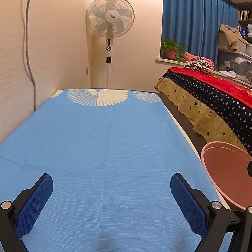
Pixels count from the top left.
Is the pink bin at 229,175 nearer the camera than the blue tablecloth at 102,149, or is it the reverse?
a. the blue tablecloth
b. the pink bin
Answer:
a.
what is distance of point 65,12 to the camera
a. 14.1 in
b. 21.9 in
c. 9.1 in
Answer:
b.
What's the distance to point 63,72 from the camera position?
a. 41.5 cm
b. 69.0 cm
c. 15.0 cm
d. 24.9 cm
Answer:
b.
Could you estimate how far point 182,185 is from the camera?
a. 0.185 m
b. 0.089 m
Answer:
b.
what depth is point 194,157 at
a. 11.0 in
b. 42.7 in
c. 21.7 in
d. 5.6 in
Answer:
a.
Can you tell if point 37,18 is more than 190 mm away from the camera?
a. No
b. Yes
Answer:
b.
